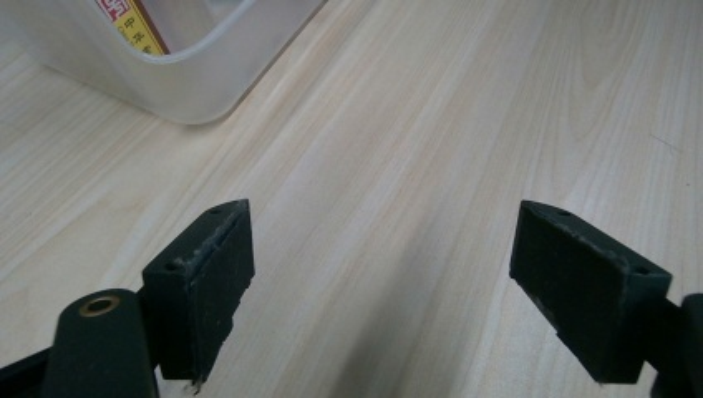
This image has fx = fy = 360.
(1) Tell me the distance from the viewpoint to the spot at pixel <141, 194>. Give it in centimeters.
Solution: The spot at pixel <141, 194> has a depth from the camera of 16.5cm.
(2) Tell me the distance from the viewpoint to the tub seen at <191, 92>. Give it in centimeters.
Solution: The tub seen at <191, 92> has a depth from the camera of 15.3cm.
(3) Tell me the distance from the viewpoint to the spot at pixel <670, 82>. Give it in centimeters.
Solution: The spot at pixel <670, 82> has a depth from the camera of 20.6cm.
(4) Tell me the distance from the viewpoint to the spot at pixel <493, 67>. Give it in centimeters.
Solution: The spot at pixel <493, 67> has a depth from the camera of 20.9cm.
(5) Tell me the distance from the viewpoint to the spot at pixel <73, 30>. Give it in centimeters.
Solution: The spot at pixel <73, 30> has a depth from the camera of 13.1cm.
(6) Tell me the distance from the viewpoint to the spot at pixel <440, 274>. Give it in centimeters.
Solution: The spot at pixel <440, 274> has a depth from the camera of 15.1cm.
